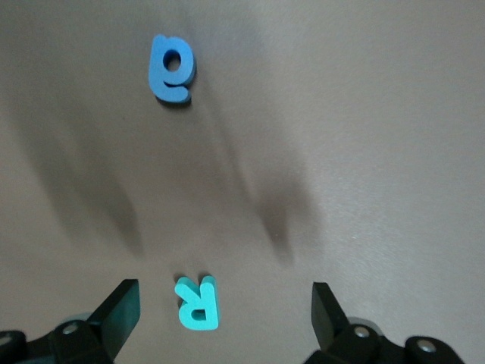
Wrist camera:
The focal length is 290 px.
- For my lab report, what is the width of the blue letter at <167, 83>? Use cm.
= 2.4
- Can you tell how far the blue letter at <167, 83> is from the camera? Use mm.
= 159
